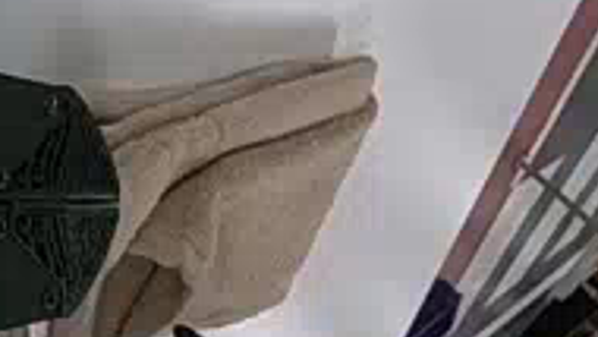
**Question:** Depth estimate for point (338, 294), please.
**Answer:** approximately 26.2 inches

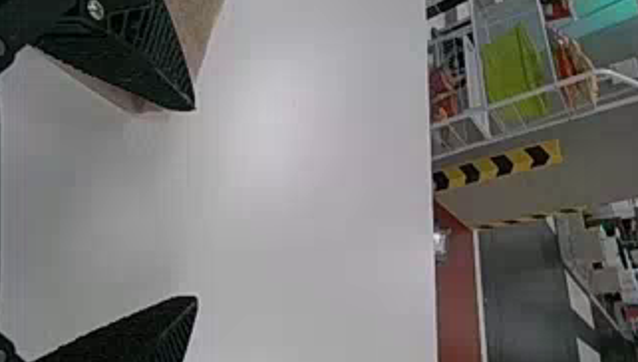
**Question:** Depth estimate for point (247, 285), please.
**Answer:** approximately 13.3 inches

